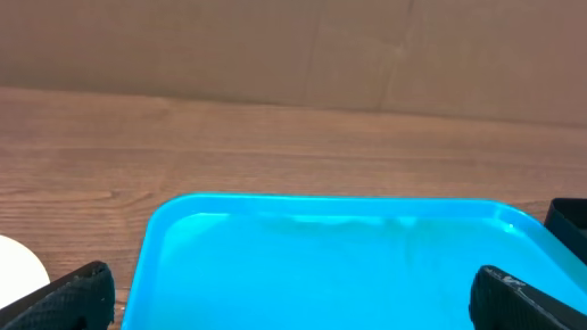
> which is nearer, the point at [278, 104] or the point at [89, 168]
the point at [89, 168]
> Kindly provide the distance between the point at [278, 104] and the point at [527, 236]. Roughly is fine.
approx. 40 cm
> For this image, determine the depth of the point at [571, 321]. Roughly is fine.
approx. 7 cm
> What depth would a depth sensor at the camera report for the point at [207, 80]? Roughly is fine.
approx. 59 cm
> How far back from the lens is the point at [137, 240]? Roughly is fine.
approx. 32 cm
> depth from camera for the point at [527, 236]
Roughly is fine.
approx. 41 cm
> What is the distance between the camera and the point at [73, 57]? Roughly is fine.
approx. 54 cm
